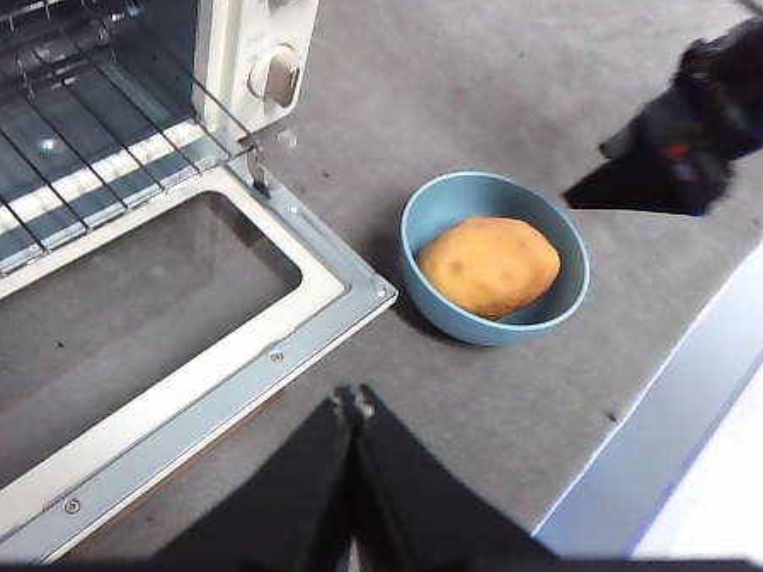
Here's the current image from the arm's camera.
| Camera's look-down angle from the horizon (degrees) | 53 |
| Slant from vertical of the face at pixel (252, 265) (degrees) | 90 |
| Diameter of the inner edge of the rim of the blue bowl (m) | 0.112 |
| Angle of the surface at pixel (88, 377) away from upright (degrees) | 89 |
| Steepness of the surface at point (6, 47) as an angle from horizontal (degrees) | 28 |
